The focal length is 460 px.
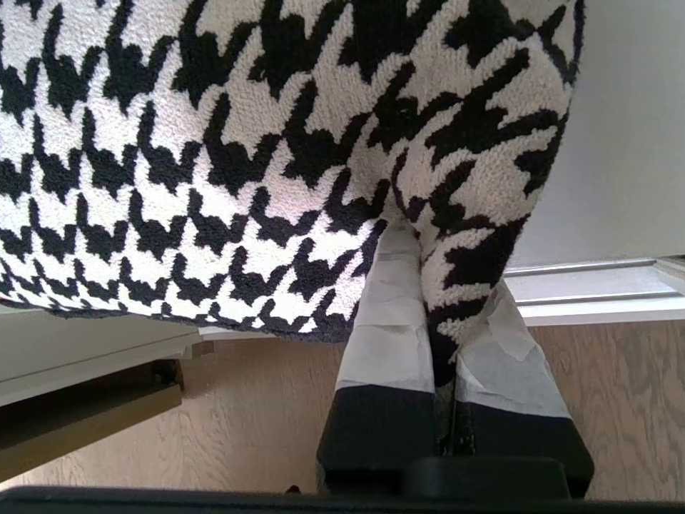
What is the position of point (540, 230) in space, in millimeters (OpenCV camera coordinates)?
(68, -9, 152)

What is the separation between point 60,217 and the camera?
191 mm

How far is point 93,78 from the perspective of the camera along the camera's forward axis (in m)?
0.151

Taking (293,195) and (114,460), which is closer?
(293,195)

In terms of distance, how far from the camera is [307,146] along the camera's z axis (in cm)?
13.5

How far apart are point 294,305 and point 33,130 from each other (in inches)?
4.32

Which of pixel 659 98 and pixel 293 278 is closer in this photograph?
pixel 659 98

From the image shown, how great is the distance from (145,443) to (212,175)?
1095 millimetres

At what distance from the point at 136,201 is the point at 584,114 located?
0.156m

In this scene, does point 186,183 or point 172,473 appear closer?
point 186,183

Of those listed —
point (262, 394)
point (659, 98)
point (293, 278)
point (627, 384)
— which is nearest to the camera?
point (659, 98)

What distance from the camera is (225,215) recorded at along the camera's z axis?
0.523 feet

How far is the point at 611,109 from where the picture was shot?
0.454ft

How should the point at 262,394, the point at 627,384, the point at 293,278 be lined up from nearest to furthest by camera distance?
the point at 293,278 < the point at 627,384 < the point at 262,394

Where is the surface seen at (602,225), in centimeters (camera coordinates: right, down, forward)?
(8.5, -1.0, 14.2)

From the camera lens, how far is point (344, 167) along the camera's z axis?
5.33 inches

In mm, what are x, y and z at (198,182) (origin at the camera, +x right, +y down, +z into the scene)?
(-46, -24, 154)

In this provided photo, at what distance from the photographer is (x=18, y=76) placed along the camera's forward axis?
0.532 feet

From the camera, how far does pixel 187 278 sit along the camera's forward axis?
0.619 ft

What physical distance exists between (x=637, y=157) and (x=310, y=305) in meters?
0.124

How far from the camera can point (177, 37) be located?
0.434ft

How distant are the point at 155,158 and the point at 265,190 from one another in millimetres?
38

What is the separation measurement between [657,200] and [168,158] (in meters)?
0.156
